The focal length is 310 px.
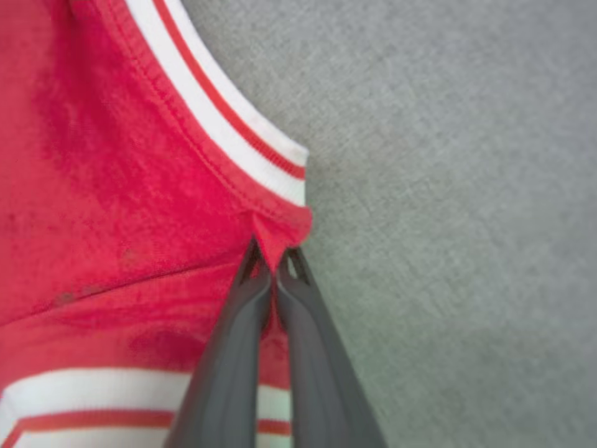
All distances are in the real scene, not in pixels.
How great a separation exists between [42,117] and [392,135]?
12.1 centimetres

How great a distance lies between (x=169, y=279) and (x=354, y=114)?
8.7 centimetres

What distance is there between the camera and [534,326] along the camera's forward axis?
0.12 metres

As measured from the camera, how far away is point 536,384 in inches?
4.86

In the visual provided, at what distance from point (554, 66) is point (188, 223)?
0.15m

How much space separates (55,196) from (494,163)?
15.7 centimetres

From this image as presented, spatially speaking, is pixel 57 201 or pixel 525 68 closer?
pixel 57 201

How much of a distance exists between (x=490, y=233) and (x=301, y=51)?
0.320 feet

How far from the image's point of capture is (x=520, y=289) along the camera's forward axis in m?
0.12

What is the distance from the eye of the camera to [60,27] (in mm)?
92

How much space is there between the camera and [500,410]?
4.79 inches

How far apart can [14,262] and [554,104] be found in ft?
0.68

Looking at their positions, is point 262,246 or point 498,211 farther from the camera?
point 498,211

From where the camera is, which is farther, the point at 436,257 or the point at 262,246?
the point at 436,257

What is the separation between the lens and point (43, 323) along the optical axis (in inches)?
3.59

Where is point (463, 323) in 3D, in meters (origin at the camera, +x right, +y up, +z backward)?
(0.062, -0.037, -0.119)

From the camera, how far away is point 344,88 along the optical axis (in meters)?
0.11

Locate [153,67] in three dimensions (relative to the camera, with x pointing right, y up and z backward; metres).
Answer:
(-0.046, 0.050, -0.091)

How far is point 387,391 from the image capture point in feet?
0.38

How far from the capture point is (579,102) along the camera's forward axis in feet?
0.41

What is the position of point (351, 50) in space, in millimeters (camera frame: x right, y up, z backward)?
(19, 63, -112)
